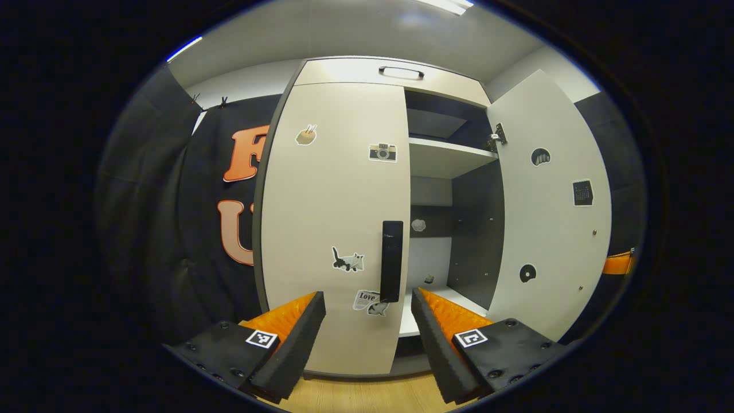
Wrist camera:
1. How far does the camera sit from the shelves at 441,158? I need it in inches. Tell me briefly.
The shelves at 441,158 sits 16.1 inches from the camera.
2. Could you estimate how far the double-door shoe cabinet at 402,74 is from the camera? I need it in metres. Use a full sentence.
The camera sees the double-door shoe cabinet at 402,74 at a depth of 0.322 metres.
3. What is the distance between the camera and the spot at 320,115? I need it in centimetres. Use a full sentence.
In this image, the depth of the spot at 320,115 is roughly 29.8 centimetres.
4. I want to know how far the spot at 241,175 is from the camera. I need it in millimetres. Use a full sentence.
The distance between the lens and the spot at 241,175 is 650 millimetres.
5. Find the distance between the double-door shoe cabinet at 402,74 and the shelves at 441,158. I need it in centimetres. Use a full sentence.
Measured in 3D, the distance from the double-door shoe cabinet at 402,74 to the shelves at 441,158 is 26.0 centimetres.
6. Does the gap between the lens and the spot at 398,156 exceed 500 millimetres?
No
